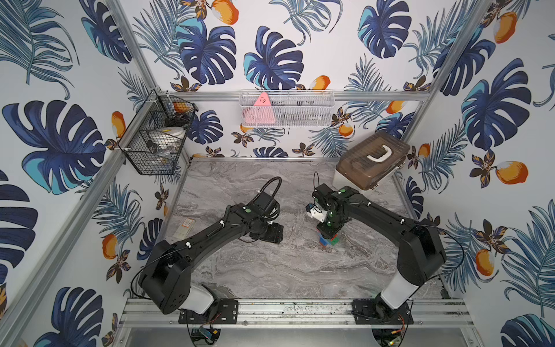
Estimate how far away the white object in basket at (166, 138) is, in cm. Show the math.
Physical span ≈ 11.9 cm
Edges: (150, 138), (182, 138)
Span in pixels = 182 − 150 = 32 px
Focal length ≈ 220 px
Distance from the camera = focal length × physical span / span in pixels = 220 × 11.9 / 32 = 81.8 cm
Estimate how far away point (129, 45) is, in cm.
78.5
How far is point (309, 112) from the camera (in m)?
0.97
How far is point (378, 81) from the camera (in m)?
0.92
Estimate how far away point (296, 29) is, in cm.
77.1
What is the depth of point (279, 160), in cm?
128.5
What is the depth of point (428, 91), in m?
0.94
